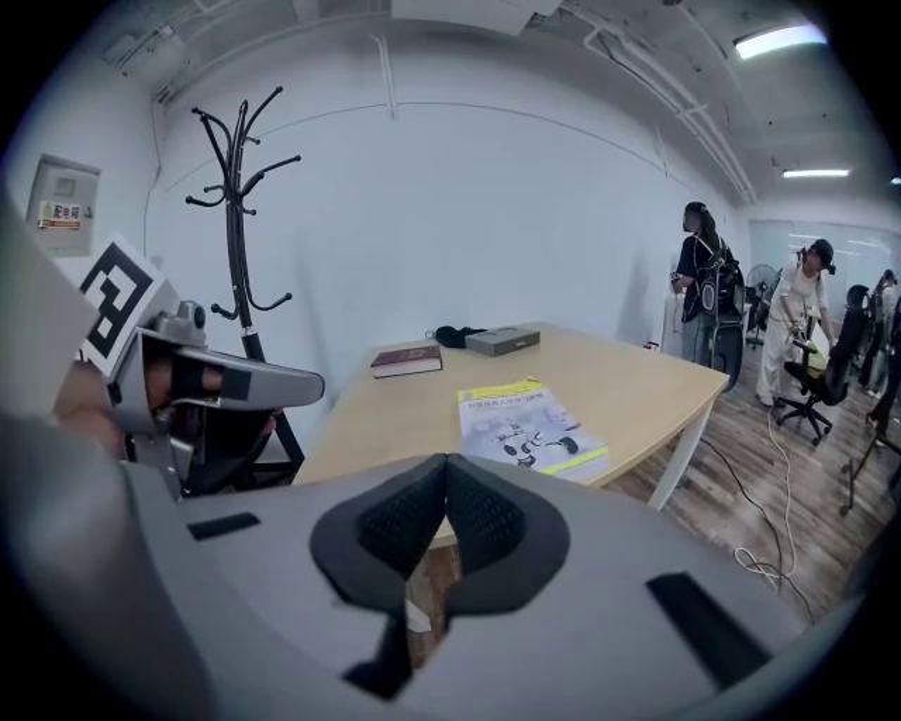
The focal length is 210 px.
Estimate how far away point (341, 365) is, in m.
1.070
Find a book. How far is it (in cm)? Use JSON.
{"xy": [424, 359], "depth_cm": 65.0}
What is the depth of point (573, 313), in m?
1.286
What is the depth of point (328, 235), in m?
0.900
